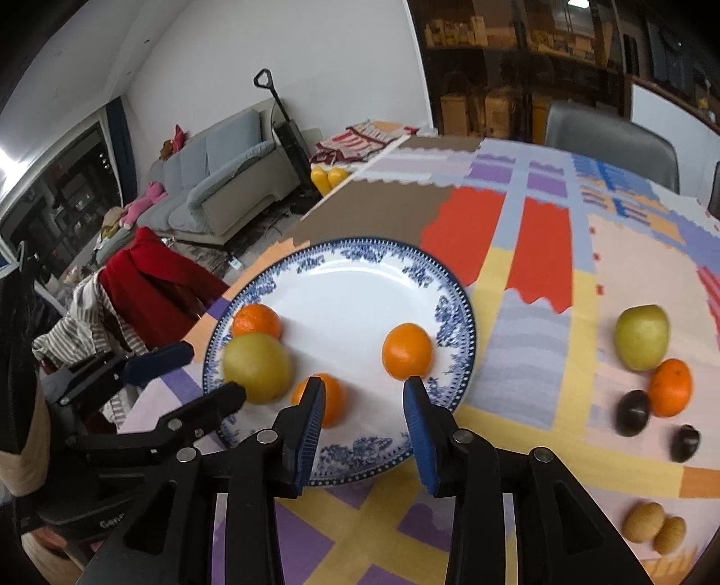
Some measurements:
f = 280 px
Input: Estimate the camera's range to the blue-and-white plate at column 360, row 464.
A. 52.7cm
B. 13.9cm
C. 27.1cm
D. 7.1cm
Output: B.
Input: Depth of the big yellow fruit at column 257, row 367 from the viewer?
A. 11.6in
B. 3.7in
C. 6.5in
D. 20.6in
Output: C.
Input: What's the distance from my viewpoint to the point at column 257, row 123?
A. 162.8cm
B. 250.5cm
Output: A.
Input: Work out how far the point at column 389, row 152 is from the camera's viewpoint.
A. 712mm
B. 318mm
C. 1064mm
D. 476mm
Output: D.
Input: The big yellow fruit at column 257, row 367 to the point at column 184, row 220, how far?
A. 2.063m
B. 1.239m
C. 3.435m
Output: A.
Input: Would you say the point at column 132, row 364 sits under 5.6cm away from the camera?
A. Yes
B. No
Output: B.
